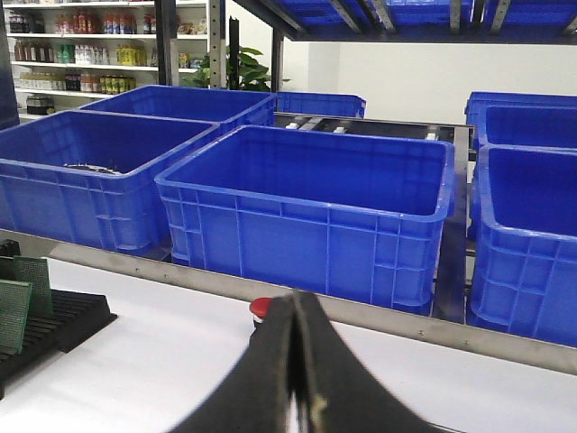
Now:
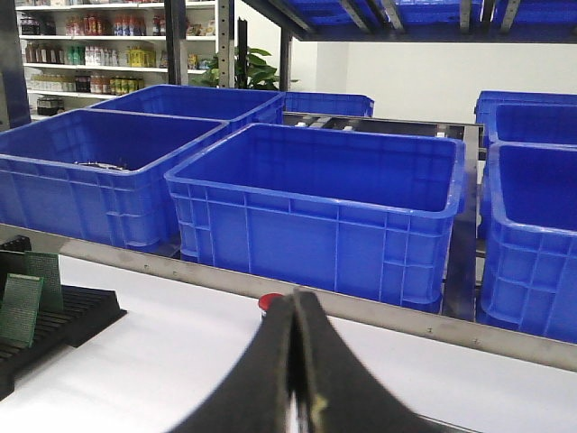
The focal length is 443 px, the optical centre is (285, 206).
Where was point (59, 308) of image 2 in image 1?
[48, 314]
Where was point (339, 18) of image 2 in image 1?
[330, 18]
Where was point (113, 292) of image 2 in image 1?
[103, 297]
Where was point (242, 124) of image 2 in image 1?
[234, 125]
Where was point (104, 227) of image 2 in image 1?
[94, 231]
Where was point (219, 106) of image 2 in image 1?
[210, 108]
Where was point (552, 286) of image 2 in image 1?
[540, 289]
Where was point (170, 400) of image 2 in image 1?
[162, 405]
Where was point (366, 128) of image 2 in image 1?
[357, 129]
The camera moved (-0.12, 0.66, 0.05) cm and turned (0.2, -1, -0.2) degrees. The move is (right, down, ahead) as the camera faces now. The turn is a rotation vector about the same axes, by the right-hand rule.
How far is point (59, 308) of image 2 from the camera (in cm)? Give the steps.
Match in image 1: (48, 314)
Lens distortion: small
With the camera's turn undone = (48, 314) rotated by (-0.2, 1, 0.2) degrees = (57, 314)
Parallax in y = 314 - 308 = 6 px, too small to triangulate
Depth by eye: about 58.4 cm
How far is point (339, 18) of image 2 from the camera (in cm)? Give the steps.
Match in image 1: (330, 18)
Lens distortion: small
With the camera's turn undone = (330, 18) rotated by (-0.2, 1, 0.2) degrees = (338, 20)
Parallax in y = 20 - 18 = 2 px, too small to triangulate
Depth by eye: about 223.1 cm
